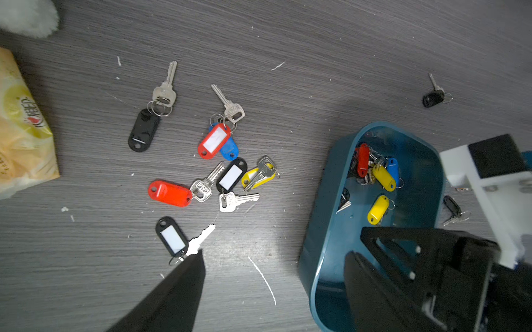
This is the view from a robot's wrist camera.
Distance from the claw tips to the black tag at (x=145, y=127) is estimated at 20 cm.
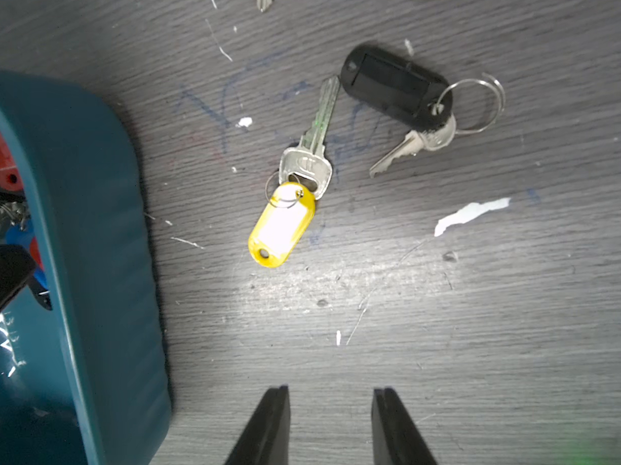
Distance from the claw tips to the black-tagged key is estimated at 11 cm.
